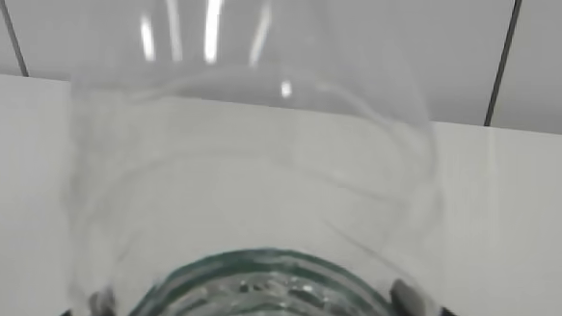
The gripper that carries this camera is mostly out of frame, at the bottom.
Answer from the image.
**how far in front of the tool tip is the bottle at (x=254, y=192), along the approach
(in inches) Digits only.**
6.5

**In which direction and by how much should the end effector translate sideways to align with the bottle at (x=254, y=192)? (in inches) Digits only. Count right as positive.**
0.2

